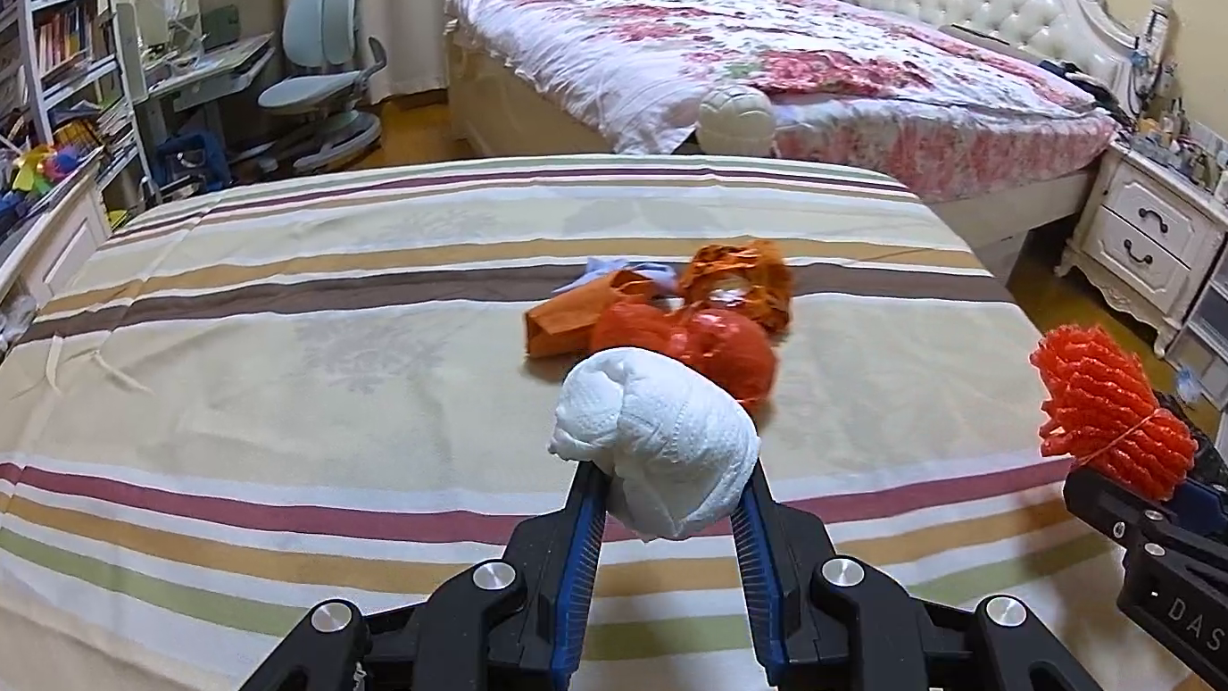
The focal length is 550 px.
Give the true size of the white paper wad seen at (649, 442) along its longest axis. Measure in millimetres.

44 mm

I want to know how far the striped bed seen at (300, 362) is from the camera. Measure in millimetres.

221 mm

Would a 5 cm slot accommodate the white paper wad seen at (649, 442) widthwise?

yep

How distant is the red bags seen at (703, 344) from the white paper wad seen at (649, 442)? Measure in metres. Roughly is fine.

0.11 m

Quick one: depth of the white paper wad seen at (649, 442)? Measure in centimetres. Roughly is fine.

10 cm

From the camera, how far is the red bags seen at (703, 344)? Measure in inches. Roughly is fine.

8 in

